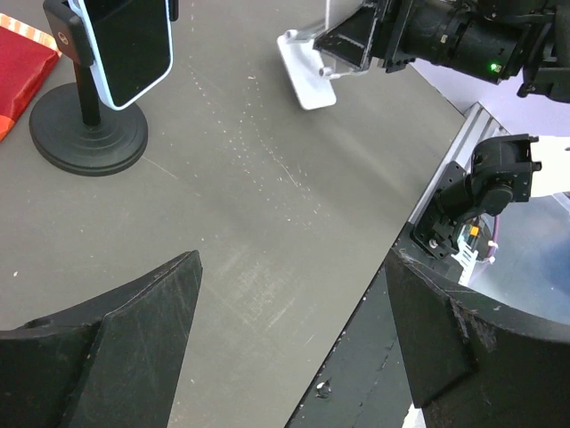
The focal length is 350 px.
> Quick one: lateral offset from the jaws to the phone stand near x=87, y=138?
21.2 cm to the left
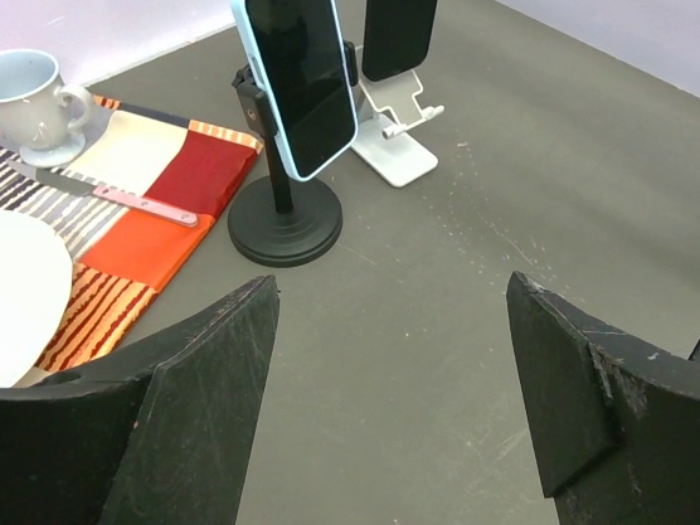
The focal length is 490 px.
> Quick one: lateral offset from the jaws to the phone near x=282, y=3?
6.8 cm to the left
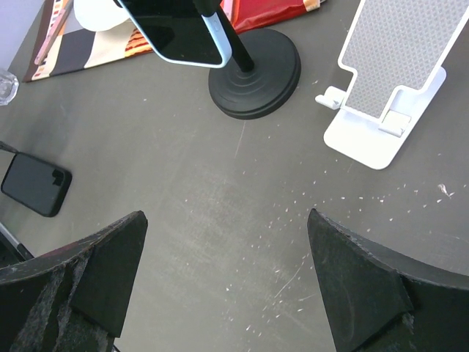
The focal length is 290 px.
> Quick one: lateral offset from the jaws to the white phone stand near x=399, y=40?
11.4 cm to the right
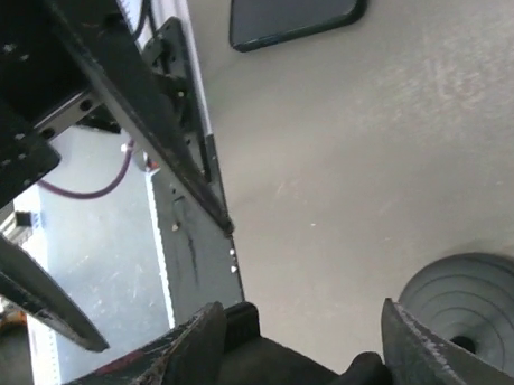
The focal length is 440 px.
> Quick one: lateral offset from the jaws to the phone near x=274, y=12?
2.9 cm to the left
